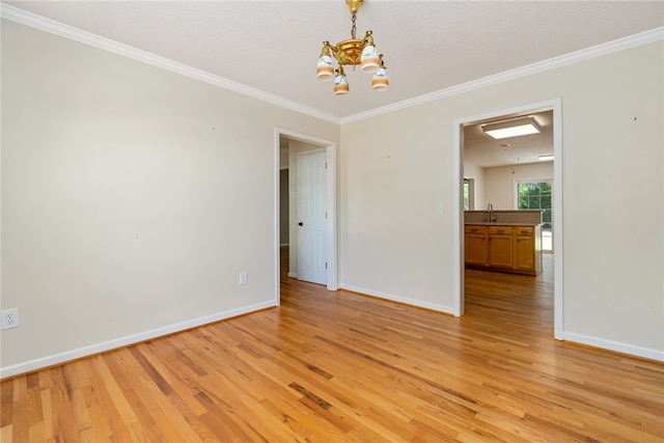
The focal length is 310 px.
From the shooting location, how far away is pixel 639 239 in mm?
2316

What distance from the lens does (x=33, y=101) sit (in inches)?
82.5

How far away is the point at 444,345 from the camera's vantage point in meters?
2.53

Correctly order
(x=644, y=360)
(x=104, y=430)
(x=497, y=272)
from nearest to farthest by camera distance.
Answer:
1. (x=104, y=430)
2. (x=644, y=360)
3. (x=497, y=272)

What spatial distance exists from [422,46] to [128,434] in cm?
309

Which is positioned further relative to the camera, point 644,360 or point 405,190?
point 405,190

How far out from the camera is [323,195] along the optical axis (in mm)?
4449

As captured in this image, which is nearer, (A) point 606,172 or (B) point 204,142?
(A) point 606,172

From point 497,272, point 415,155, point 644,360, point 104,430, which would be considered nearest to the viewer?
point 104,430

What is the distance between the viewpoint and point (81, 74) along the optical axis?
2281 mm

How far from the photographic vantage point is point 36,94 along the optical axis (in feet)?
6.91

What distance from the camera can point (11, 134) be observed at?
2.01 meters

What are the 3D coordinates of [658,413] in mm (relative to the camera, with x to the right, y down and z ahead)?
(1779, 1046, 1678)

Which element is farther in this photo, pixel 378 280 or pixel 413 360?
pixel 378 280

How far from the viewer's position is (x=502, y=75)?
2891mm

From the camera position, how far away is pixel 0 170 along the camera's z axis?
1.98 m

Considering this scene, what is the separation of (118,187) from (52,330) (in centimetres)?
111

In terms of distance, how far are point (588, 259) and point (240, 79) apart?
3.50 m

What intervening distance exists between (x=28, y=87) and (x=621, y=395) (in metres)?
4.25

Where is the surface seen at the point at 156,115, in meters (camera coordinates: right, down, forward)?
(-1.51, -0.91, 2.64)

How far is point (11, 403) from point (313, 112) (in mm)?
3630

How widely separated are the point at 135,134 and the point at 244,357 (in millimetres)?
1998

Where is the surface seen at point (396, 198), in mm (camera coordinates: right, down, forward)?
(795, -280, 3773)
